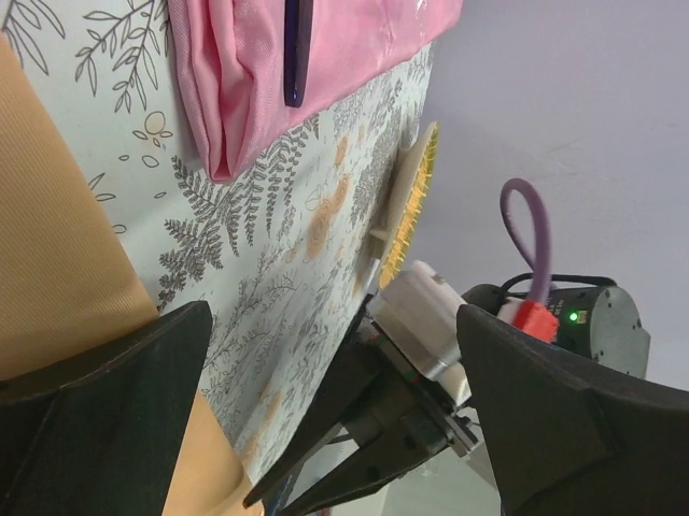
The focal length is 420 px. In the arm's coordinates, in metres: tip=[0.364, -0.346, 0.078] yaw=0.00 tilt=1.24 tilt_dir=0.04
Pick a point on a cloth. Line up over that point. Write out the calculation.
Cloth: pixel (228, 42)
Where the gripper would land: (193, 272)
Offset right in the picture ≈ 0.025 m
Offset up in the picture ≈ 0.078 m
Picture right, in the arm's axes = (cos(yaw), sin(yaw)) = (cos(0.00), sin(0.00)) = (1.000, 0.000)
Picture up, in the arm's axes = (-sin(yaw), cos(yaw)) = (0.000, 1.000)
Move = offset right * picture right + offset up * picture up = 0.025 * (1.000, 0.000) + 0.078 * (0.000, 1.000) = (0.025, 0.078) m
Target = tip + move = (0.364, -0.346) + (0.025, 0.078) = (0.389, -0.268) m
Length of the move = sqrt(0.025^2 + 0.078^2) = 0.082 m
Lined up to begin with (within 0.02 m)? 0.082 >= 0.02, so no
